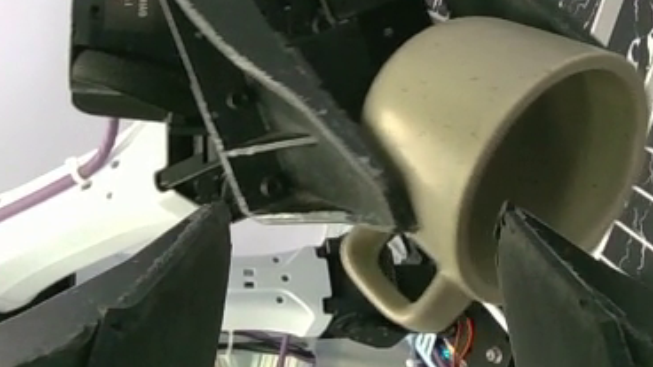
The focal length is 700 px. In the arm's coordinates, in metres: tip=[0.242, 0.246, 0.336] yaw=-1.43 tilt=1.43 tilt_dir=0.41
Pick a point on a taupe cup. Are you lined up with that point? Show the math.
Taupe cup: at (492, 110)
Where the gripper would land if lowered straight down: (427, 225)
Offset right in the image ~ 0.024 m
Offset up in the image ~ 0.020 m
Image right, in the arm's axes = (cos(yaw), sin(yaw)) = (cos(-1.43), sin(-1.43)) = (0.140, -0.990)
Image up, in the arm's axes = (-sin(yaw), cos(yaw)) = (0.990, 0.140)
Move = offset right * image right + offset up * image up = 0.024 * (0.140, -0.990) + 0.020 * (0.990, 0.140) = (0.023, -0.021) m
New position = tip + move = (0.242, 0.246) + (0.023, -0.021) = (0.265, 0.225) m
Length of the move = sqrt(0.023**2 + (-0.021)**2) = 0.031 m
Lined up (within 0.02 m)? 0.031 >= 0.02, so no
